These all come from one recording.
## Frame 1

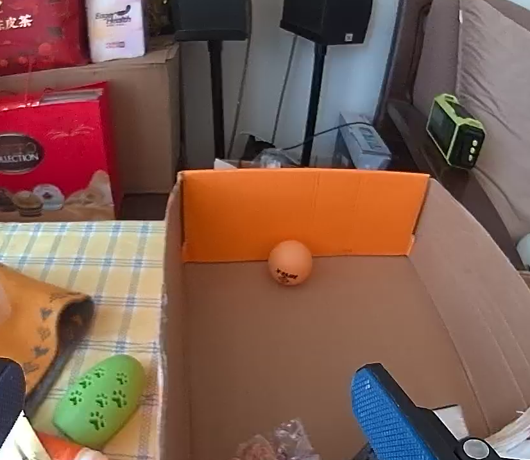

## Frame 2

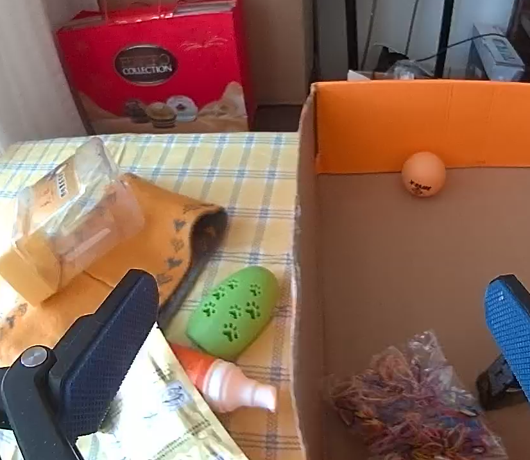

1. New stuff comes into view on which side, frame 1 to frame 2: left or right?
Left
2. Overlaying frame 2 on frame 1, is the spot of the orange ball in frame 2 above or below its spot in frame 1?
Above
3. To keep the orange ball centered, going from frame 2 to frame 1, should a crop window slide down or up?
Down
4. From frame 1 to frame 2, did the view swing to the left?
Yes
